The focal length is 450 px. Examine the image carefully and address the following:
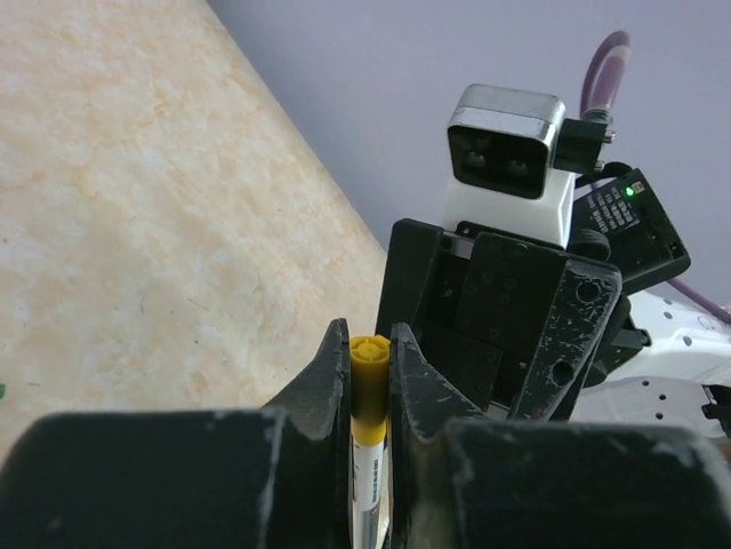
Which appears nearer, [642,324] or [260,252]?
[642,324]

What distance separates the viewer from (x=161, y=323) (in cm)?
40.0

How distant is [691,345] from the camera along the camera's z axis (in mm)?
321

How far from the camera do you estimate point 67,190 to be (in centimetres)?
38.3

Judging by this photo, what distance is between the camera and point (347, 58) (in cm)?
70.0

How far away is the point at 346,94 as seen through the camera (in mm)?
725

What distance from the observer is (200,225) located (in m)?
0.482

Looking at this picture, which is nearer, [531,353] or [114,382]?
[531,353]

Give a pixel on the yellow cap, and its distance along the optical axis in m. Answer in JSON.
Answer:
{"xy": [367, 372], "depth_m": 0.120}

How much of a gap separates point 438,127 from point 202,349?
494mm

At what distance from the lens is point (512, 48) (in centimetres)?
62.4

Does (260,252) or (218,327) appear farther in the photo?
(260,252)

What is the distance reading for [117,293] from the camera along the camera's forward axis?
37.9 centimetres

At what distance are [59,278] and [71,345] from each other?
0.184ft

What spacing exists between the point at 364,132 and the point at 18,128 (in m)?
0.485

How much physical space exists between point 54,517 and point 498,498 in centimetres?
3.1

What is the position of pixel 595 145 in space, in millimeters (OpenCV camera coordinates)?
(82, -47, 162)

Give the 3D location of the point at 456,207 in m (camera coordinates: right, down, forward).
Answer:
(0.041, -0.033, 0.215)
